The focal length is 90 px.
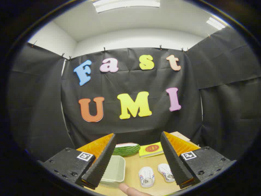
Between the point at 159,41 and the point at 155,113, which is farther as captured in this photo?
the point at 159,41

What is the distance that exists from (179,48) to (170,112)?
4.086 feet

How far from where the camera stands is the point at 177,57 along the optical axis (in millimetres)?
1022

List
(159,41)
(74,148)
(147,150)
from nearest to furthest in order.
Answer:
(147,150) < (74,148) < (159,41)

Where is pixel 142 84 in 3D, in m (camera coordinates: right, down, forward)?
(0.129, -0.178, 0.974)

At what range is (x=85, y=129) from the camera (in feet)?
2.85

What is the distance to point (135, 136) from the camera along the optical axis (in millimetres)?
874

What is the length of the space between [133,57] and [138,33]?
768 mm

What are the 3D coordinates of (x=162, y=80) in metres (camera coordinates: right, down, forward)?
(0.381, -0.246, 0.976)

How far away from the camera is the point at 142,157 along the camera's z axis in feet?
1.82

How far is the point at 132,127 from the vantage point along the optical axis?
2.933 feet

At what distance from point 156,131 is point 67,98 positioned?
1.18 metres

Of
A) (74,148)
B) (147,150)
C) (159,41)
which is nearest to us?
(147,150)

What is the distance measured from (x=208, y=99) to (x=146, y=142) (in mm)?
978

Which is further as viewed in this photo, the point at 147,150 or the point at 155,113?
the point at 155,113

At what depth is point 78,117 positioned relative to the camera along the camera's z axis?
0.89 m

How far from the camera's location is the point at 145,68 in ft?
3.28

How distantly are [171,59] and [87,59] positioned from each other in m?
1.20

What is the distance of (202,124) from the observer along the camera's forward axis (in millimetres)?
839

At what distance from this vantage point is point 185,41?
3.669ft

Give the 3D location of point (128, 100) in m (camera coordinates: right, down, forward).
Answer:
(-0.017, 0.025, 0.946)

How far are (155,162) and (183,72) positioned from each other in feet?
3.99

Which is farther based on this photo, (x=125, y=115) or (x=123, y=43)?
(x=123, y=43)
